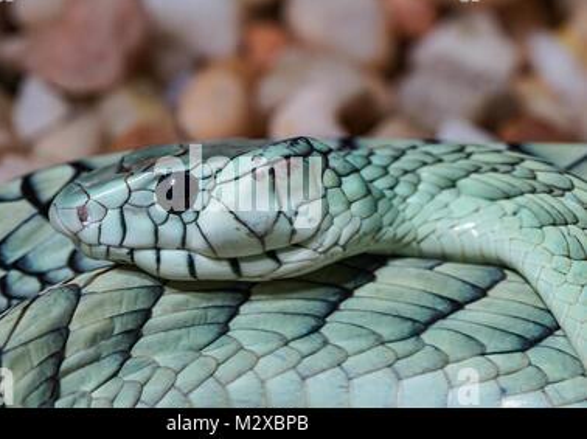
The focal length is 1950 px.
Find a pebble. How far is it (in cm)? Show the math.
Pixel: (457, 70)
Edges: (407, 115), (500, 31)
Size in pixels = √((500 - 407)² + (115 - 31)²) = 125 px
Actual size ≈ 2.5 cm
Distance = focal length × actual size / size in pixels = 1950 × 2.5 / 125 = 39.0 cm
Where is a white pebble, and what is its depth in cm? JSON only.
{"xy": [340, 19], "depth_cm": 40.1}
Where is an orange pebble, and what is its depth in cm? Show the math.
Pixel: (531, 132)
Edges: (499, 129), (576, 138)
Size in pixels = √((576 - 499)² + (138 - 129)²) = 78 px
Actual size ≈ 1.5 cm
Distance = focal length × actual size / size in pixels = 1950 × 1.5 / 78 = 37.5 cm
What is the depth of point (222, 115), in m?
0.36
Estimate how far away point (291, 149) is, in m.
0.24
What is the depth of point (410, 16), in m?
0.41
